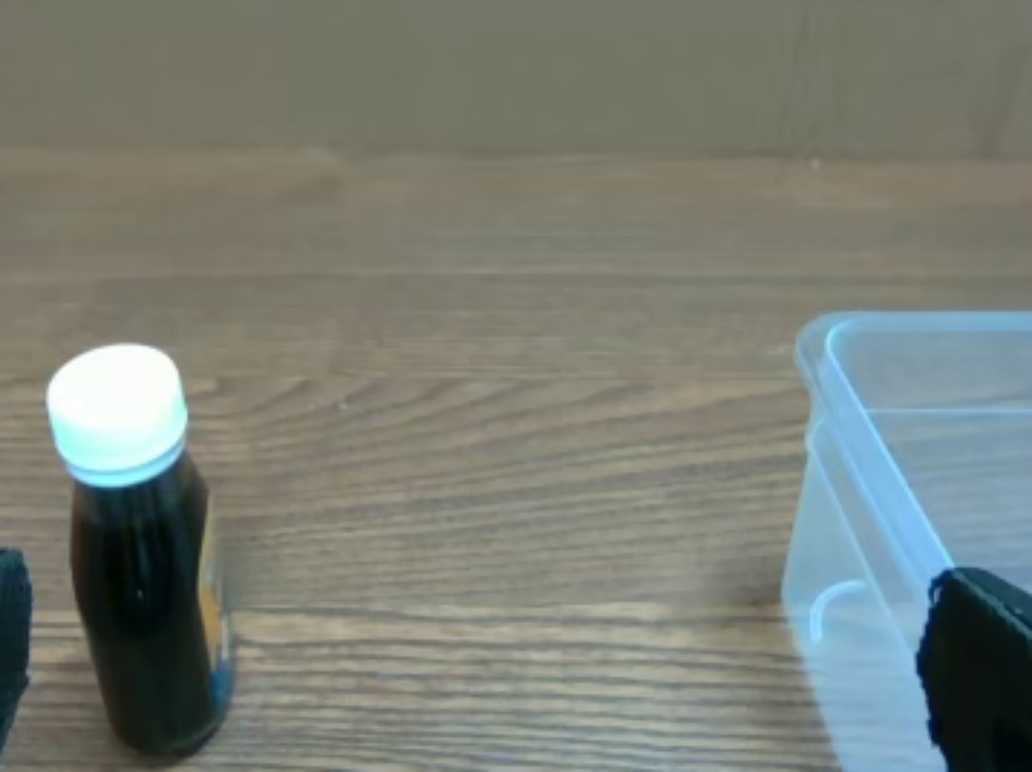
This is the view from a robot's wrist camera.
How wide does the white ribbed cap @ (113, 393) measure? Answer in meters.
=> 0.028
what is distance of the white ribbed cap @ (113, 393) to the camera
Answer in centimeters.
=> 21.4
